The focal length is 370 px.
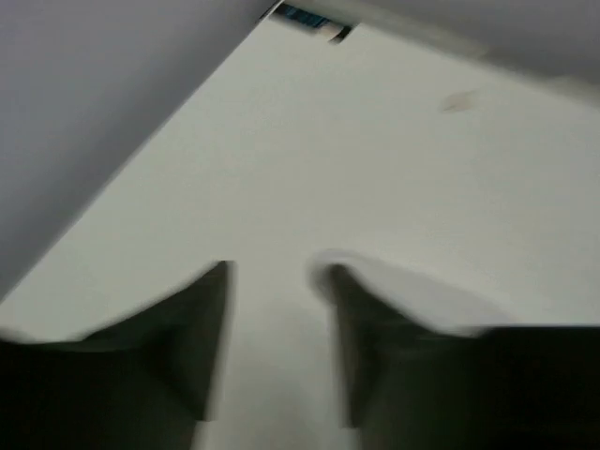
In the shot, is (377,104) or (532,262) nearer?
(532,262)

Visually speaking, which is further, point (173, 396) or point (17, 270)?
point (17, 270)

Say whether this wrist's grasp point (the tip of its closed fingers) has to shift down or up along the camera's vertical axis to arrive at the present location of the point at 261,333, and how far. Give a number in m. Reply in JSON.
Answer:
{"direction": "down", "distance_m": 0.073}

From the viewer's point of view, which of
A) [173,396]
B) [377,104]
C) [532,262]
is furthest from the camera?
[377,104]

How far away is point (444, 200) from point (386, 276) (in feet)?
0.289

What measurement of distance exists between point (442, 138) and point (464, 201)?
0.225ft

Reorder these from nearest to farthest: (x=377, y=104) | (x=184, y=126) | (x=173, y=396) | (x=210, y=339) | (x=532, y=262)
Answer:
(x=173, y=396)
(x=210, y=339)
(x=532, y=262)
(x=377, y=104)
(x=184, y=126)

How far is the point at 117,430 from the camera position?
66mm

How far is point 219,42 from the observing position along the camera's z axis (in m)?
0.479

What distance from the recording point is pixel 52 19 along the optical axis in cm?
33.1

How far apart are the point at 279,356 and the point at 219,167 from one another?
0.202m

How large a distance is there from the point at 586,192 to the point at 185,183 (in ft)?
1.220

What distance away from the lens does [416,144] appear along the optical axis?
355 millimetres

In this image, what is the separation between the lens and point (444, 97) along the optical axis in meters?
0.369

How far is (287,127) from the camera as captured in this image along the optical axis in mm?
392

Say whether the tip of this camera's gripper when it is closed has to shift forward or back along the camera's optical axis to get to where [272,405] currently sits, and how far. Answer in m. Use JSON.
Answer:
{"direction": "forward", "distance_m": 0.141}

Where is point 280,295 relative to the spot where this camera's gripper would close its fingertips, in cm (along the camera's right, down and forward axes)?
(-0.5, 4.2, 17.4)

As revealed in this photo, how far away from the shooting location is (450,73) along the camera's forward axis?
38.0cm

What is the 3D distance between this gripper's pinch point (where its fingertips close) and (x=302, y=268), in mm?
182

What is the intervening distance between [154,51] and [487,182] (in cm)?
38.5

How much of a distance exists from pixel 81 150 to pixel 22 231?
11.2 centimetres

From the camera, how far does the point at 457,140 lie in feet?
1.144

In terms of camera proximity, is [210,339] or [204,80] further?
[204,80]

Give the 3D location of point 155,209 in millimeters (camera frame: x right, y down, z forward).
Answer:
(-144, -20, 385)

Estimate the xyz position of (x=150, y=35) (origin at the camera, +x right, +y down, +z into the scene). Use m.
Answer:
(-0.160, -0.217, 0.410)

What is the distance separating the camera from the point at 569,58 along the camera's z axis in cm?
35.0

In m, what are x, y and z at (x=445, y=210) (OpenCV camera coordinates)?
(0.135, -0.016, 0.325)
